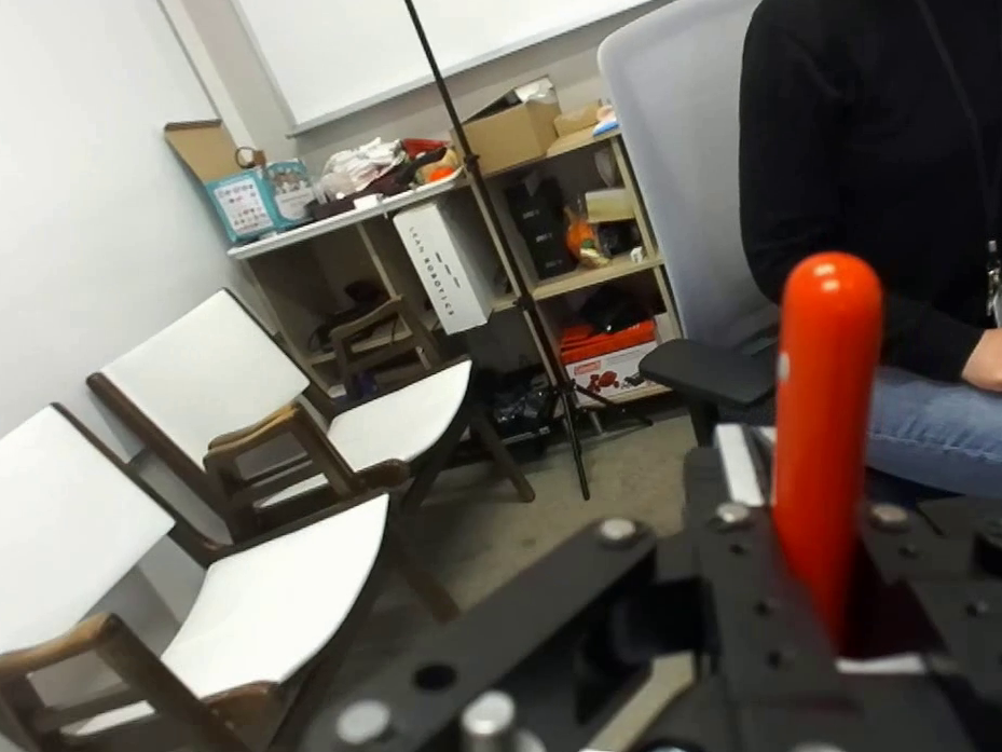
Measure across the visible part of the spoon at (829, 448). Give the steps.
Actual size ≈ 1.3 cm
Endpoints: (773, 444), (865, 451)
Apparent size = sqrt((865 - 773)^2 + (451 - 444)^2) = 92 px
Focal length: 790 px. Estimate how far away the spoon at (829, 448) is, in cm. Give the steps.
Depth = focal length * actual size / apparent size = 790 * 1.3 / 92 = 11.2 cm
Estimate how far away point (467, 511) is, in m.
2.35
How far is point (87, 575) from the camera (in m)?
1.43
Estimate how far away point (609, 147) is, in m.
2.07
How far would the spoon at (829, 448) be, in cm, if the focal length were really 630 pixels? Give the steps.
Depth = focal length * actual size / apparent size = 630 * 1.3 / 92 = 8.9 cm
